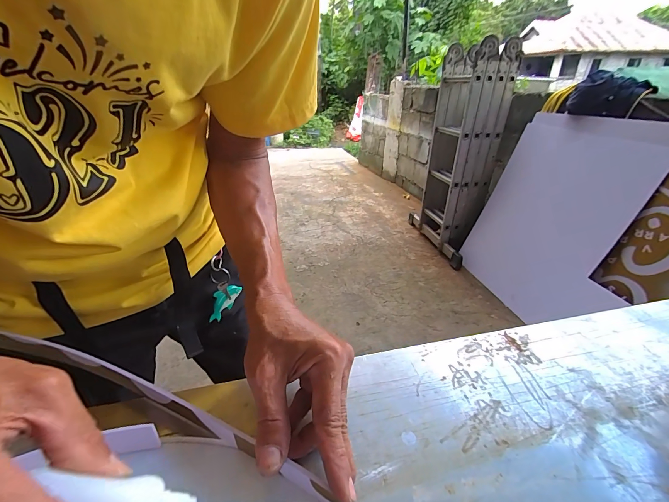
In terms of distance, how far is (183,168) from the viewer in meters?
0.329

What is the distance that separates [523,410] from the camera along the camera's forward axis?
0.284 meters

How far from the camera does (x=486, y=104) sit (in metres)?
1.626

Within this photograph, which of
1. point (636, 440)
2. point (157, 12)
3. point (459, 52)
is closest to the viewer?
point (157, 12)

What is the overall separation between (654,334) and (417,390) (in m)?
0.314

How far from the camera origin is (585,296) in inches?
51.54

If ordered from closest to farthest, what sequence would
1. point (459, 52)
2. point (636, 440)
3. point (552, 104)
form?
point (636, 440) → point (552, 104) → point (459, 52)

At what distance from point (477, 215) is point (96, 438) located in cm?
210.4

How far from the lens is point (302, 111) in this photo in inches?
13.61

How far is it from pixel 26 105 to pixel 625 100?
71.93 inches

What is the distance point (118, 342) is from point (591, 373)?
0.576m

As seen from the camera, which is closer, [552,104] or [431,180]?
[552,104]

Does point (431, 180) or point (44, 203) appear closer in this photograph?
point (44, 203)

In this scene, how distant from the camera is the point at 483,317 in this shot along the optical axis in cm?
158.6

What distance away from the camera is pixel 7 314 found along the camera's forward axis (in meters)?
0.326

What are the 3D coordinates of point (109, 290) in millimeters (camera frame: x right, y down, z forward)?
(-269, 47, 367)

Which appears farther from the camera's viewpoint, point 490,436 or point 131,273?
point 131,273

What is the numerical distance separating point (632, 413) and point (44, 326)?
611 mm

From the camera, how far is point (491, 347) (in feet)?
1.150

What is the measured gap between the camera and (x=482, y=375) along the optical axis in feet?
1.031

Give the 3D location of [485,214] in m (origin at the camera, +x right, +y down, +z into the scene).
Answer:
(0.950, -0.229, 1.929)

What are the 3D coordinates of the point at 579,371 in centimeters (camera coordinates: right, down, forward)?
(25.8, 12.7, 32.4)

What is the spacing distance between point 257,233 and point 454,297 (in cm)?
158.5
